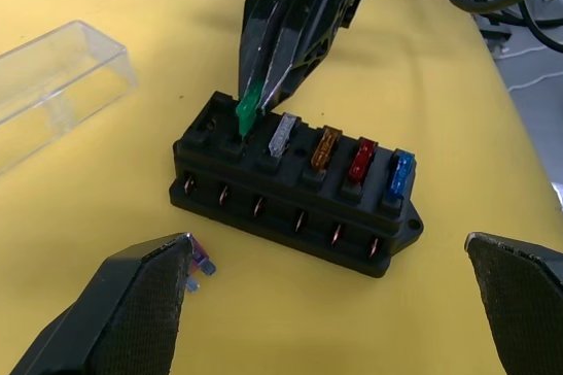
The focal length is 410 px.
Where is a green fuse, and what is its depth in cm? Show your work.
Location: (246, 109)
Edges: (241, 136), (252, 85)
Size in pixels = sqrt((252 - 241)**2 + (136 - 85)**2) = 52 px
Actual size ~ 2.0 cm
Depth = focal length * actual size / size in pixels = 410 * 2.0 / 52 = 15.8 cm
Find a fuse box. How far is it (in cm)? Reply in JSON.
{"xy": [319, 192], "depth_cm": 15.6}
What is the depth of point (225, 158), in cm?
15.8
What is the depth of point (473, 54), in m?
0.271
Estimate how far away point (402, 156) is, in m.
0.165
